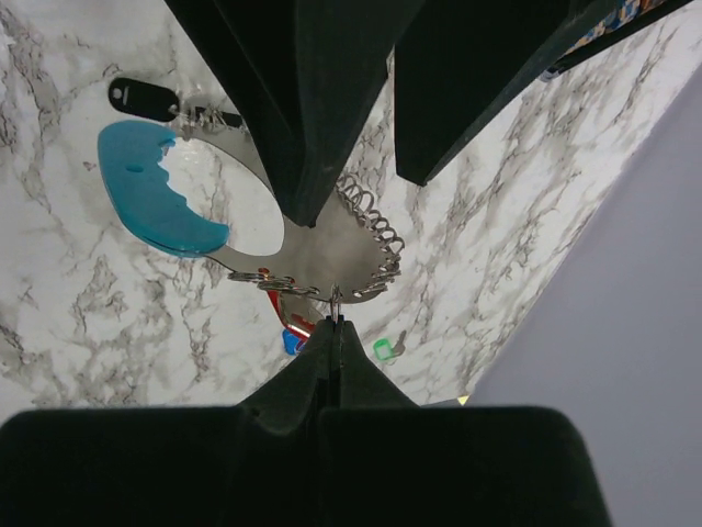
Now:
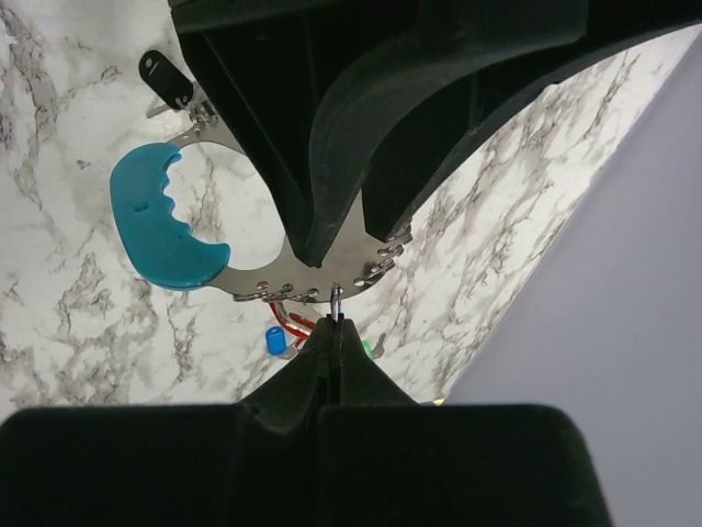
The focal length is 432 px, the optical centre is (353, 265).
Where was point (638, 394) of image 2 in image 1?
[677, 394]
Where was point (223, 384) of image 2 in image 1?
[241, 384]
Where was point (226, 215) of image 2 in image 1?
[237, 214]
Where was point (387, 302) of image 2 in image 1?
[407, 299]
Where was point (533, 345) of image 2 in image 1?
[561, 341]
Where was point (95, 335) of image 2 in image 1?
[111, 337]
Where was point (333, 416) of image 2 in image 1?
on the gripper
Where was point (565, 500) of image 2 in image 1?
on the gripper
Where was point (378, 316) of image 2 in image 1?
[398, 314]
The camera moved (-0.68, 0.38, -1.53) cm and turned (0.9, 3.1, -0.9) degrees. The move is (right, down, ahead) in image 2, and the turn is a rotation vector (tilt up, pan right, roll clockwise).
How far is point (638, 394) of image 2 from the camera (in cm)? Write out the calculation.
In image 1: (677, 394)
Lens distortion: small
With the camera's turn undone = (677, 394) rotated by (-0.9, -3.1, 0.9) degrees = (641, 401)
Shift in y = 401 - 394 = 7 px, too small to triangulate
Depth: about 55.1 cm
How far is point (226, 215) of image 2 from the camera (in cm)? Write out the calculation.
In image 1: (237, 214)
Lens distortion: small
With the camera's turn undone = (237, 214) rotated by (-0.9, -3.1, 0.9) degrees = (213, 218)
Shift in x = 213 - 226 = -13 px
Pixels from centre = 213 - 353 = -140 px
Depth = (focal length * move right - pixels from centre * move ahead) / shift = (432 * (-0.68) - (-140) * (-1.53)) / (-13) = (-293.76 - 214.2) / (-13) = -507.96 / (-13) = 39.1 cm
